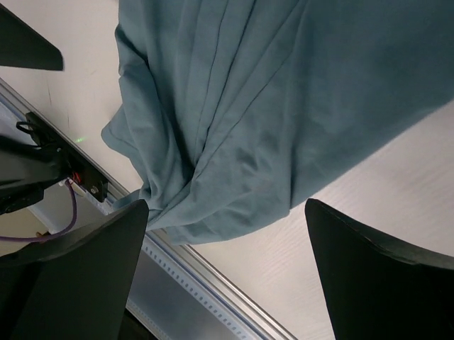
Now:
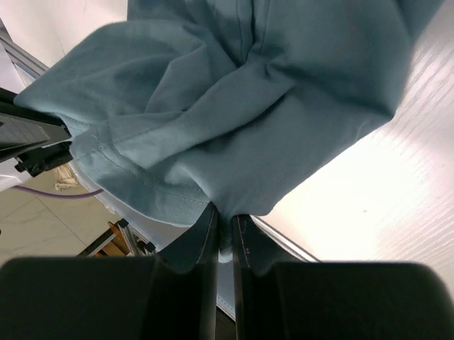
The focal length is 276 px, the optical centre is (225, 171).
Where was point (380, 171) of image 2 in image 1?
hidden
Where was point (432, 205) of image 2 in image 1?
hidden
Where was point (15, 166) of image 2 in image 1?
out of view
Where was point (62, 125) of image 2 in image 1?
moved
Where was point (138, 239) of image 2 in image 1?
hidden
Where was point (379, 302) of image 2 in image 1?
on the gripper
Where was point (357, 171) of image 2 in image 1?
hidden
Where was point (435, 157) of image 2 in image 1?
hidden
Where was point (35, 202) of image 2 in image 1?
out of view
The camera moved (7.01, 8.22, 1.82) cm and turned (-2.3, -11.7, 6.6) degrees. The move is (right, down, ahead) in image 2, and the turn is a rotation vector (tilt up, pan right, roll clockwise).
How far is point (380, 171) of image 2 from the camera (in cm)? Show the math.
Match in image 1: hidden, so can't triangulate
Depth ≈ 23.0 cm
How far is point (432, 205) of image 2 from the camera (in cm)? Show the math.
Match in image 1: hidden, so can't triangulate
Depth ≈ 22.2 cm
